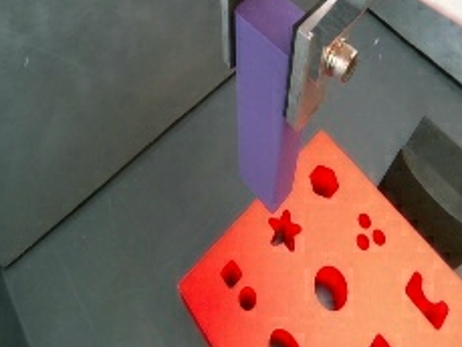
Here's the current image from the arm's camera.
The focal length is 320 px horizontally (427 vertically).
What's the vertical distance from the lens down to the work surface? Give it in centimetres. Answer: 38.0 centimeters
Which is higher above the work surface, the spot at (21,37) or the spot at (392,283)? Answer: the spot at (21,37)
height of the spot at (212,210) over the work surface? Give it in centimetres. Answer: 0.0 centimeters
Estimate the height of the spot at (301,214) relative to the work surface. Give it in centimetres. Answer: 4.9 centimeters
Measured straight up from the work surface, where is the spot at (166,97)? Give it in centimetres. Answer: 2.8 centimeters
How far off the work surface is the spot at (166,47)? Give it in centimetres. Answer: 6.3 centimeters
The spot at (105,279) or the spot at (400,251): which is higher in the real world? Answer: the spot at (400,251)
